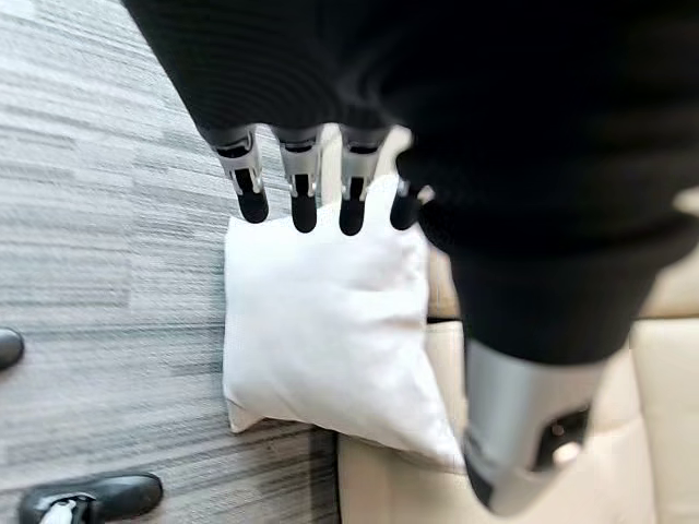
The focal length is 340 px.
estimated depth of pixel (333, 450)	76.0 cm
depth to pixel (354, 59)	6.3 cm
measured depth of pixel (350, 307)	46.4 cm
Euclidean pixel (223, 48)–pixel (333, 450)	80.9 cm
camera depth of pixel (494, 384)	6.8 cm
